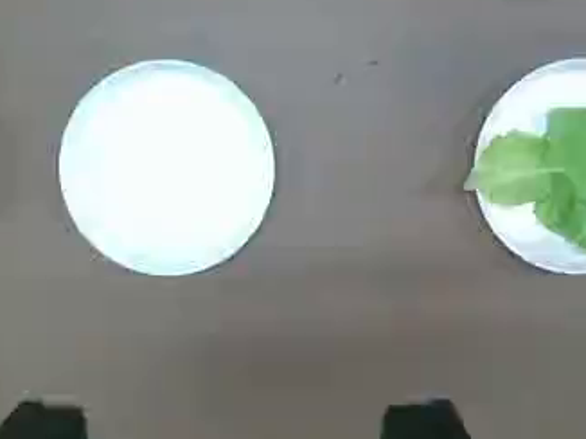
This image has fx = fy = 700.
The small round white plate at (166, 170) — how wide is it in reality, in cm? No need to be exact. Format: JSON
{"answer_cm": 18}

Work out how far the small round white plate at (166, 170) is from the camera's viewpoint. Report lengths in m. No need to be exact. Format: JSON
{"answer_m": 0.60}

